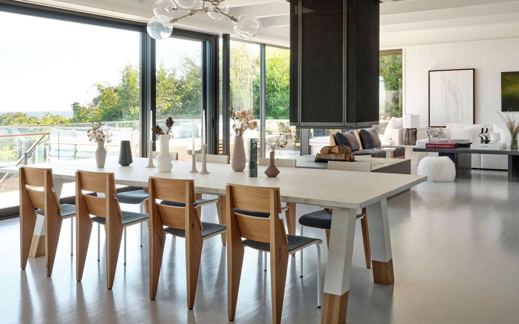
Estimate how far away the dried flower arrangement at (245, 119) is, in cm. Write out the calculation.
Edge pixels: (242, 109), (242, 136)
Real size ≈ 22.0 cm
Apparent size = 136 - 109 = 27 px
Focal length ≈ 500 px
Depth = focal length * real size / apparent size = 500 * 22.0 / 27 = 407.4 cm
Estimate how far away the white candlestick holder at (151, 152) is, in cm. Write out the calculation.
Edge pixels: (150, 140), (150, 168)
Real size ≈ 25.8 cm
Apparent size = 168 - 140 = 28 px
Depth = focal length * real size / apparent size = 500 * 25.8 / 28 = 460.7 cm
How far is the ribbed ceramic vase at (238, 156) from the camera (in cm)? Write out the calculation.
Edge pixels: (240, 135), (237, 172)
Real size ≈ 30.6 cm
Apparent size = sqrt((240 - 237)^2 + (172 - 135)^2) = 37 px
Depth = focal length * real size / apparent size = 500 * 30.6 / 37 = 413.5 cm
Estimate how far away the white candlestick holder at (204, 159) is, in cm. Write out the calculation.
Edge pixels: (204, 144), (204, 174)
Real size ≈ 24.8 cm
Apparent size = 174 - 144 = 30 px
Depth = focal length * real size / apparent size = 500 * 24.8 / 30 = 413.3 cm
